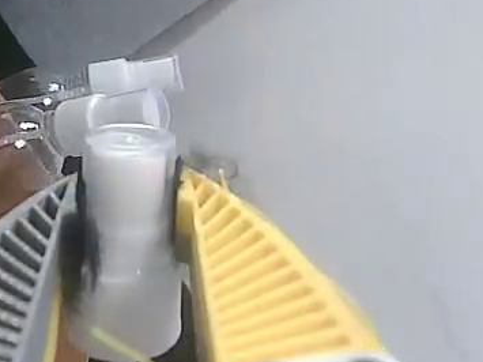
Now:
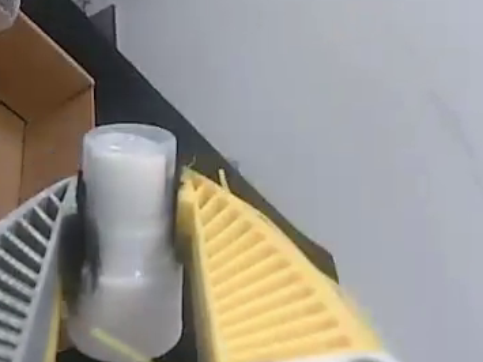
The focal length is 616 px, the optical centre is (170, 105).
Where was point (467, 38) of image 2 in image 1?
[461, 238]
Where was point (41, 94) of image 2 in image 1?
hidden
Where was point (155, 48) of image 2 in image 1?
hidden
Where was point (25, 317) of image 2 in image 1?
on the gripper
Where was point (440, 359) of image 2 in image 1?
out of view
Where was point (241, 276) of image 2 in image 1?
on the gripper
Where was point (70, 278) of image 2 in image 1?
on the gripper
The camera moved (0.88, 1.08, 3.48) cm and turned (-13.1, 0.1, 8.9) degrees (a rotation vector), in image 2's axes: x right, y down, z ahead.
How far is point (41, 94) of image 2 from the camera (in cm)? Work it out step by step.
Same point in image 1: hidden, so can't triangulate
Estimated depth ≈ 35.7 cm
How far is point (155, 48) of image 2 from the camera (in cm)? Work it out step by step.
Same point in image 1: hidden, so can't triangulate
Estimated depth ≈ 109.0 cm
